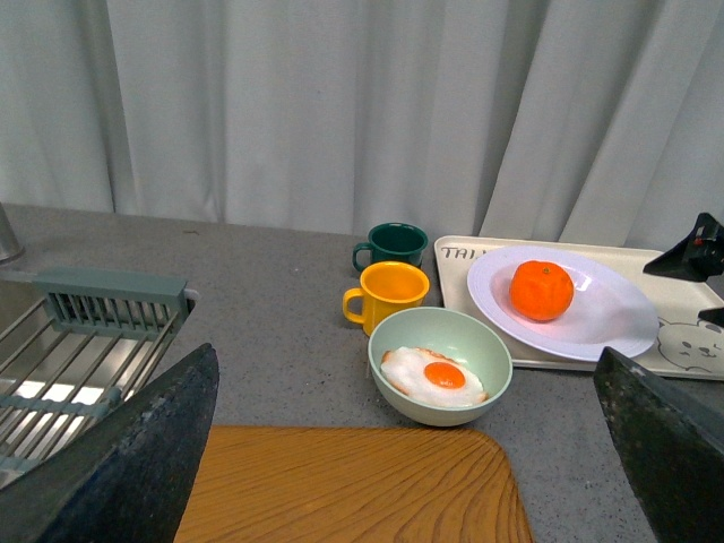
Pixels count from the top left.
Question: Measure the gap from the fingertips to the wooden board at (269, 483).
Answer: About 11.6 in.

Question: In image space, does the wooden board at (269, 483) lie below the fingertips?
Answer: Yes.

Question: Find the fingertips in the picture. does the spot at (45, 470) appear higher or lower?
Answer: Lower.

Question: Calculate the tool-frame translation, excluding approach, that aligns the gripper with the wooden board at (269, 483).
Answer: Left by 3.1 in; down by 9.6 in.

